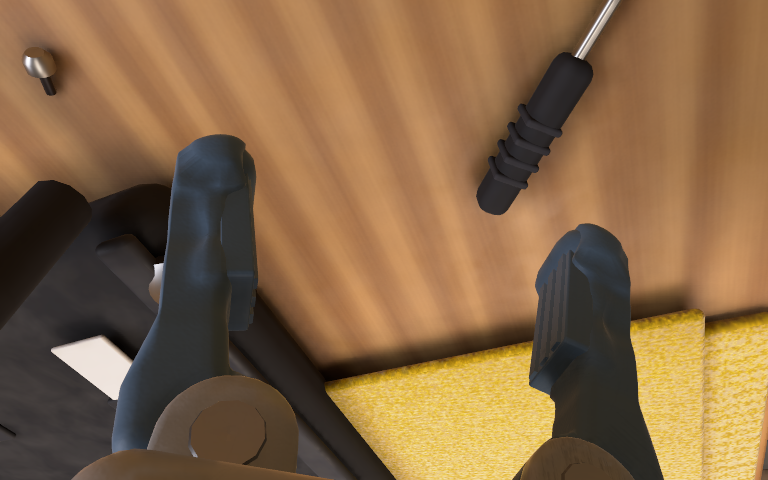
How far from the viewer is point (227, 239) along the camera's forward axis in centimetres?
8.9

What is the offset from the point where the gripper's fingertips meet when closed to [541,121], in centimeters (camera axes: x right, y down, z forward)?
(8.7, -6.4, 16.9)

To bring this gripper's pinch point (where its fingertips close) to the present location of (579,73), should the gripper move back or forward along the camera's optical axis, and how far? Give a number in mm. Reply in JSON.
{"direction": "forward", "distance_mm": 152}

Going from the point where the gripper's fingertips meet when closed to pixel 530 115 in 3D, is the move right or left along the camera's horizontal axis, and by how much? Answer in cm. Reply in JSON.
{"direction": "right", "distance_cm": 8.2}

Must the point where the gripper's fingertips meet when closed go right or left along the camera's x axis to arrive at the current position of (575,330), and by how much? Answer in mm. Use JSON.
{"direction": "right", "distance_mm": 31}

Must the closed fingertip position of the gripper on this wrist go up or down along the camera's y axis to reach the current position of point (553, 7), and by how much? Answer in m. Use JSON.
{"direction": "up", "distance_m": 0.122}

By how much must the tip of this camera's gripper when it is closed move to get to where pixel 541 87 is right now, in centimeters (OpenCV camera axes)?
(8.7, -8.3, 16.8)

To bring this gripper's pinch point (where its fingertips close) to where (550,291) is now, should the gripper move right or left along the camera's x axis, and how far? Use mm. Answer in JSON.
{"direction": "right", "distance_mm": 32}

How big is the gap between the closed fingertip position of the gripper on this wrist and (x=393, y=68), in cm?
20.1

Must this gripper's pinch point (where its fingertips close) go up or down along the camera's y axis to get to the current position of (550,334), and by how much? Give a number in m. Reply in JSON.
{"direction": "down", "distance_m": 0.025}

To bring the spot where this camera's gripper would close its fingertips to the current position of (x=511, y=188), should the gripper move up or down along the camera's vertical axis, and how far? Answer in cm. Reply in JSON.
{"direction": "up", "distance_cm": 2.7}

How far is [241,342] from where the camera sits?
0.39m

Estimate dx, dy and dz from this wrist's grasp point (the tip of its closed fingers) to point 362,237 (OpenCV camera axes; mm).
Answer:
(-22, 4, 262)

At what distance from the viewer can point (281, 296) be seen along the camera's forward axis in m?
0.43

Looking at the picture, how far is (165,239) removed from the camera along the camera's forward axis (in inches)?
12.94

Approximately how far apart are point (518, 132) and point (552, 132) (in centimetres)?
2.0

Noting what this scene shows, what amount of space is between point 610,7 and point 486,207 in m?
0.13

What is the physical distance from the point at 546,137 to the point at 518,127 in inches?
0.72

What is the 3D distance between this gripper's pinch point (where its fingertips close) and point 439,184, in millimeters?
233

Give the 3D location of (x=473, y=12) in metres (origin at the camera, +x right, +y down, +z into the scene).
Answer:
(0.050, -0.127, 0.277)
